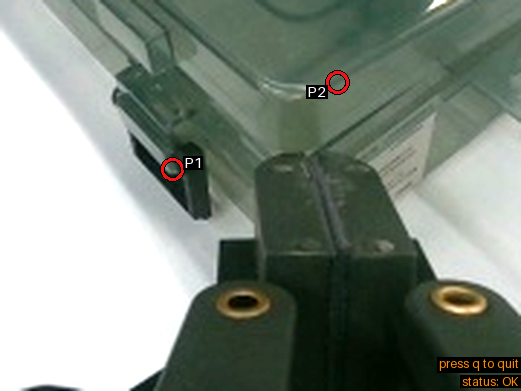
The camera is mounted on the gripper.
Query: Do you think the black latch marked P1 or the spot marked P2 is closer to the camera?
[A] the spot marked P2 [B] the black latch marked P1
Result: [A]
